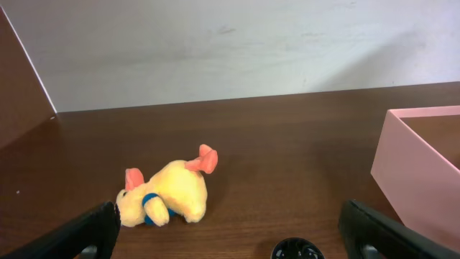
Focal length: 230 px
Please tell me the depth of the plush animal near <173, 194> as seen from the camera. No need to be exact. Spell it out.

two hundred eighty-three millimetres

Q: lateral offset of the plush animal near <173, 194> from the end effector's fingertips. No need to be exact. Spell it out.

left sixty-nine millimetres

